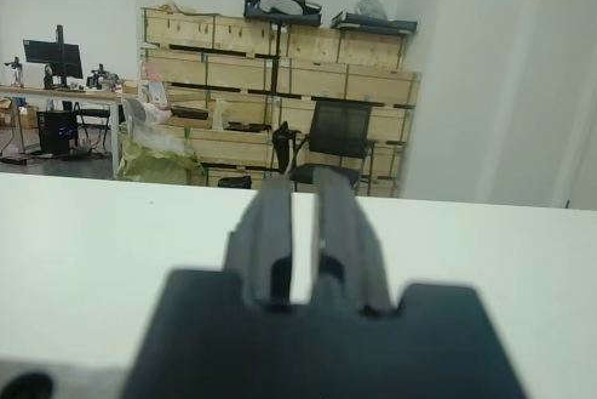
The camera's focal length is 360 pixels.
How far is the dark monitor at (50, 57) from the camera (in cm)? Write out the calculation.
Real span: about 47.3 cm
Edge pixels: (25, 55), (81, 61)
Span in the image = sqrt((81 - 25)^2 + (61 - 55)^2) = 56 px
Distance from the camera = focal length * real span / span in the image = 360 * 47.3 / 56 = 304.1 cm
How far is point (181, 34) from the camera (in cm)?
262.0
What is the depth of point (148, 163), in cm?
218.5
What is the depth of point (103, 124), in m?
3.589
